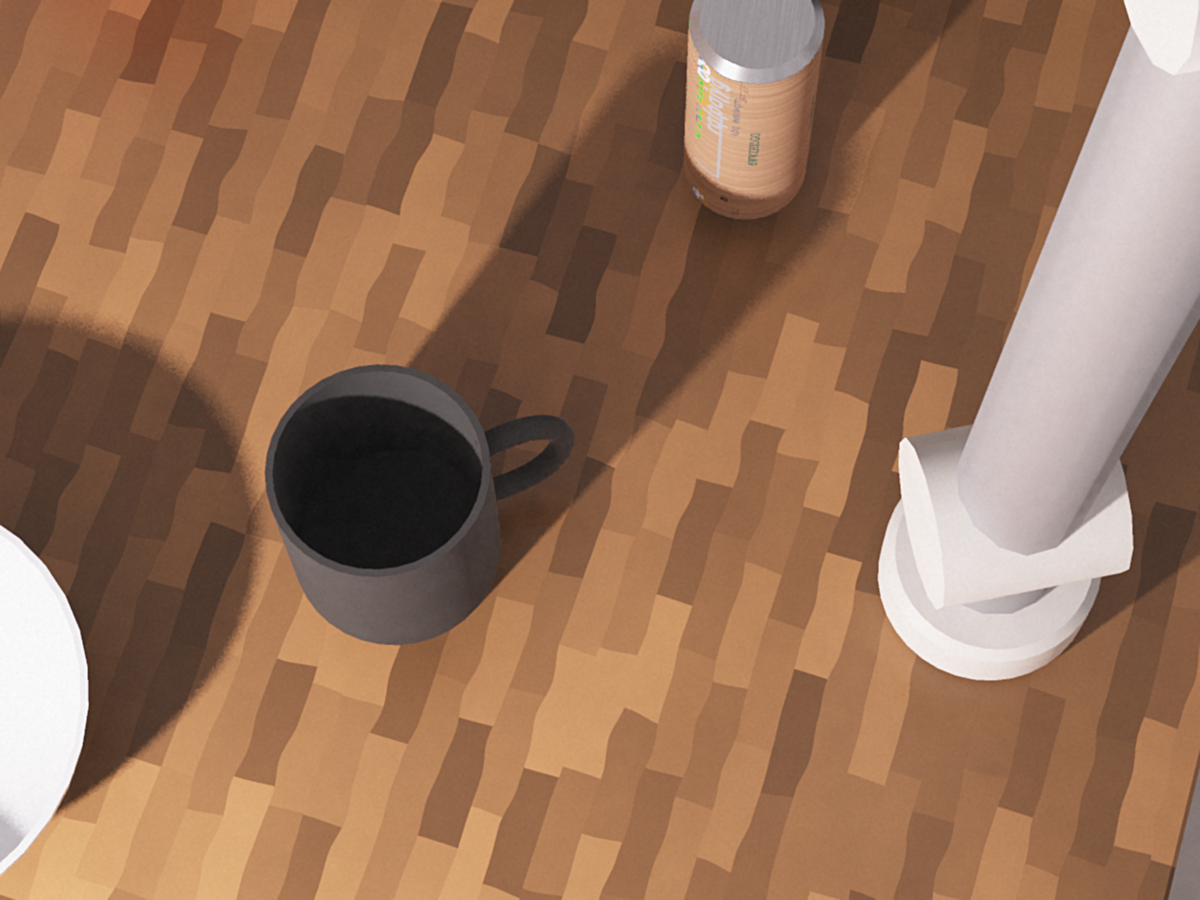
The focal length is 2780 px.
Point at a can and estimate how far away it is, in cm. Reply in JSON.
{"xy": [750, 102], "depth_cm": 109.3}
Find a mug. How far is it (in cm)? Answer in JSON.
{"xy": [396, 499], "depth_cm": 115.4}
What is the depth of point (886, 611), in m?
1.134
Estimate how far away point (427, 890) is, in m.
1.102
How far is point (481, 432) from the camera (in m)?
1.069
